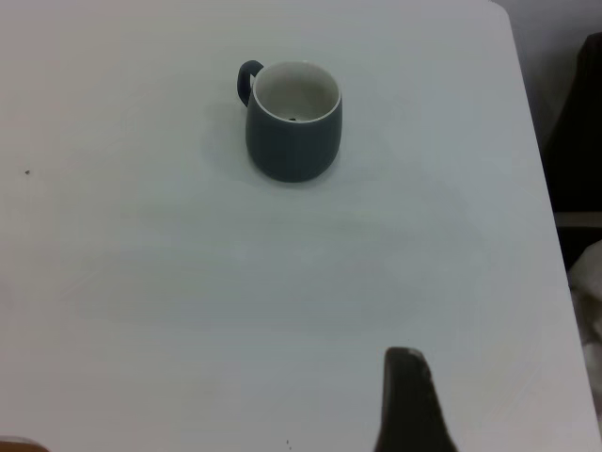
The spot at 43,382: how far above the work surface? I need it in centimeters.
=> 0.0
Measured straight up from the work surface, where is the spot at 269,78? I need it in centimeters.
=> 7.3
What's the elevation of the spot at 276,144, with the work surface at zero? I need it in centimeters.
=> 5.2
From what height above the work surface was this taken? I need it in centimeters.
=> 46.6
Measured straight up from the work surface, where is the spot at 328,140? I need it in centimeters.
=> 4.8
